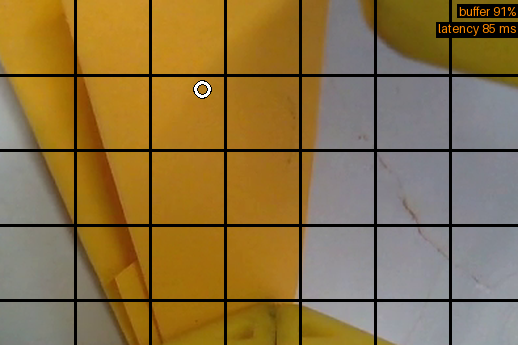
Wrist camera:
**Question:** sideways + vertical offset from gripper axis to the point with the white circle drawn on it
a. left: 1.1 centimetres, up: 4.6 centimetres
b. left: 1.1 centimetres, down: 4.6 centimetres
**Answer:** a.

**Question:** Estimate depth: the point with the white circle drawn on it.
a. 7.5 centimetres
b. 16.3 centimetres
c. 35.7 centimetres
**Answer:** a.

